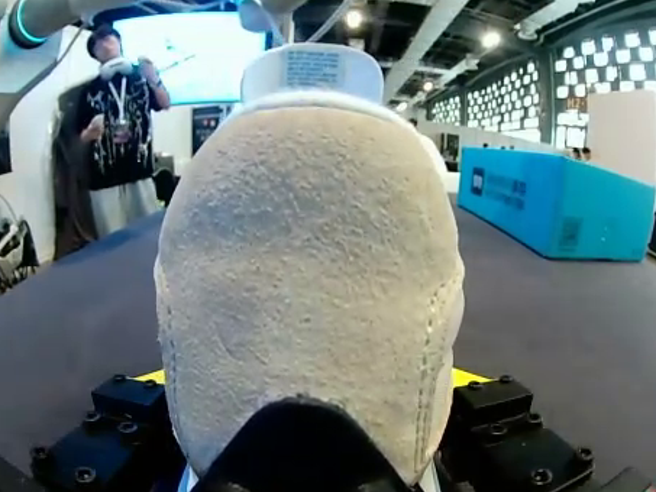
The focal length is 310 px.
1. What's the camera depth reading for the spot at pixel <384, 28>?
541.8 cm
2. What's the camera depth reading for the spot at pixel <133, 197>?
130.9 cm
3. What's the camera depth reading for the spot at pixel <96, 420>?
5.5 cm
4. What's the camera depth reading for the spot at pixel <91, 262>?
27.8 cm
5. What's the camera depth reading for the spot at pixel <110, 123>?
109.7 cm
